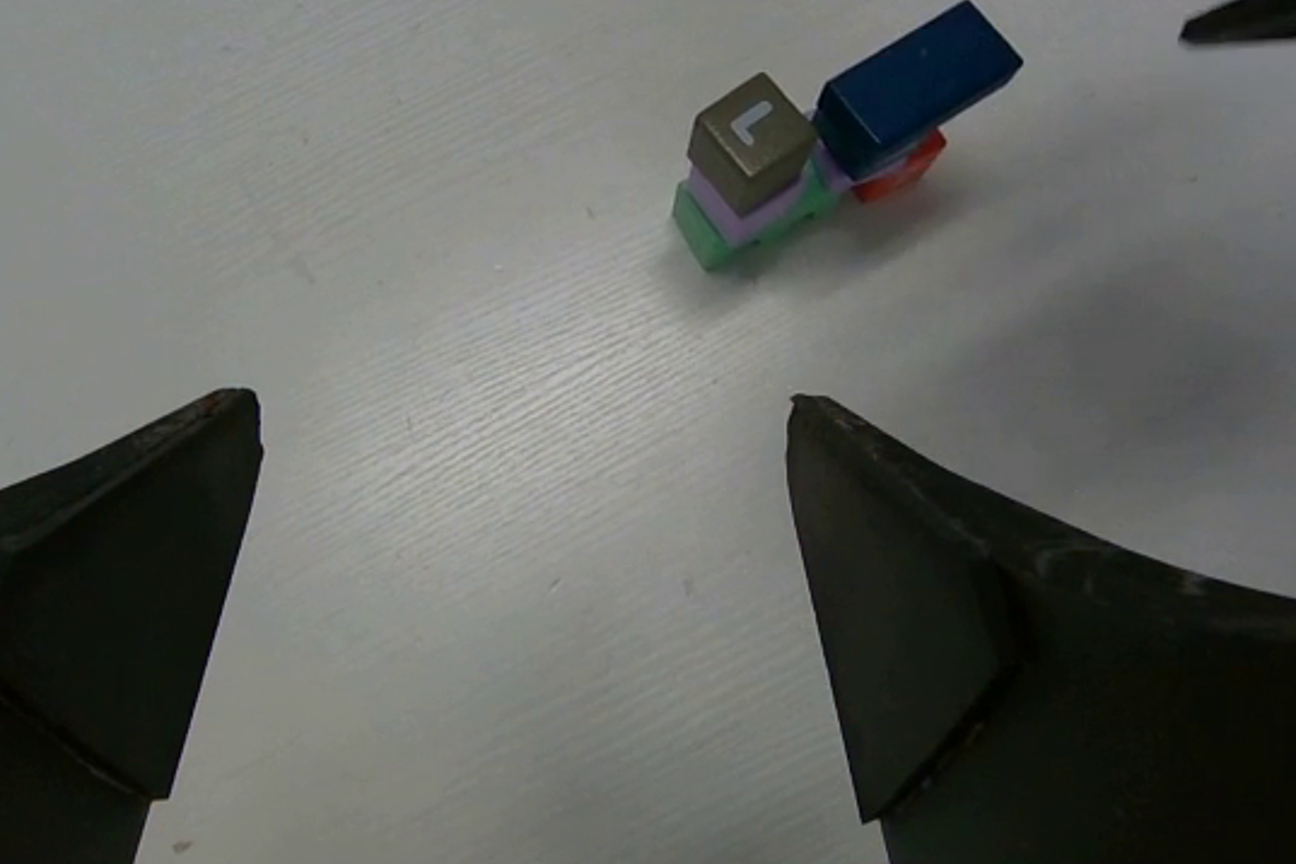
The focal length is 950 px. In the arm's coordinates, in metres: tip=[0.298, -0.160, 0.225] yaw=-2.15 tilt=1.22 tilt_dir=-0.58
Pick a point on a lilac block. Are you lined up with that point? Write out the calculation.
Lilac block: at (739, 228)
Where the gripper would land if lowered vertically: (544, 541)
Offset right in the picture ≈ 0.069 m
Offset up in the picture ≈ 0.103 m
Picture right, in the arm's axes = (cos(yaw), sin(yaw)) = (cos(-2.15), sin(-2.15)) = (-0.547, -0.837)
Picture up, in the arm's axes = (-sin(yaw), cos(yaw)) = (0.837, -0.547)
Move = offset right · picture right + offset up · picture up = 0.069 · (-0.547, -0.837) + 0.103 · (0.837, -0.547) = (0.048, -0.114) m
Target = tip + move = (0.298, -0.160) + (0.048, -0.114) = (0.346, -0.274) m
Distance to move = √(0.048² + (-0.114)²) = 0.124 m
Lined up (within 0.02 m)? 0.124 ≥ 0.02, so no
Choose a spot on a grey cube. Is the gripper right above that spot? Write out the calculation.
Grey cube: at (749, 143)
Where the gripper would land if lowered vertically: (544, 541)
Offset right in the picture ≈ 0.066 m
Offset up in the picture ≈ 0.115 m
Picture right, in the arm's axes = (cos(yaw), sin(yaw)) = (cos(-2.15), sin(-2.15)) = (-0.547, -0.837)
Picture up, in the arm's axes = (-sin(yaw), cos(yaw)) = (0.837, -0.547)
Move = offset right · picture right + offset up · picture up = 0.066 · (-0.547, -0.837) + 0.115 · (0.837, -0.547) = (0.060, -0.118) m
Target = tip + move = (0.298, -0.160) + (0.060, -0.118) = (0.358, -0.278) m
Distance to move = √(0.060² + (-0.118)²) = 0.132 m
Lined up (within 0.02 m)? 0.132 ≥ 0.02, so no
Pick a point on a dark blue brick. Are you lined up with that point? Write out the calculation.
Dark blue brick: at (937, 71)
Where the gripper would land if lowered vertically: (544, 541)
Offset right in the picture ≈ 0.130 m
Offset up in the picture ≈ 0.140 m
Picture right, in the arm's axes = (cos(yaw), sin(yaw)) = (cos(-2.15), sin(-2.15)) = (-0.547, -0.837)
Picture up, in the arm's axes = (-sin(yaw), cos(yaw)) = (0.837, -0.547)
Move = offset right · picture right + offset up · picture up = 0.130 · (-0.547, -0.837) + 0.140 · (0.837, -0.547) = (0.046, -0.185) m
Target = tip + move = (0.298, -0.160) + (0.046, -0.185) = (0.344, -0.345) m
Distance to move = √(0.046² + (-0.185)²) = 0.191 m
Lined up (within 0.02 m)? 0.191 ≥ 0.02, so no
